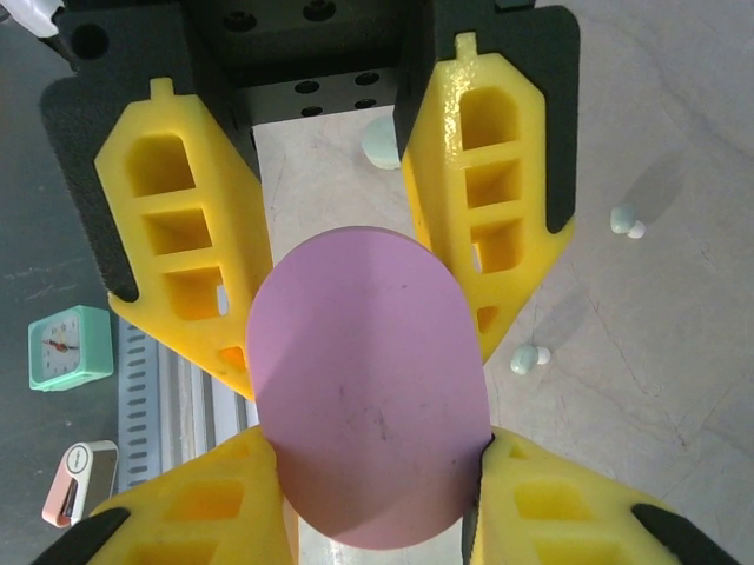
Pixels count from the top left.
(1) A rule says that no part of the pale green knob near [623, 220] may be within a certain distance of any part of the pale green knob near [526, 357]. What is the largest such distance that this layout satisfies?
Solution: 95 mm.
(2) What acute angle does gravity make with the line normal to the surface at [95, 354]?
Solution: 77°.
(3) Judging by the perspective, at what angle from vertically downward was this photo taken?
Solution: 20°.
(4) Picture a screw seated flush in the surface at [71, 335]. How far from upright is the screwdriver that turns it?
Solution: 7°.
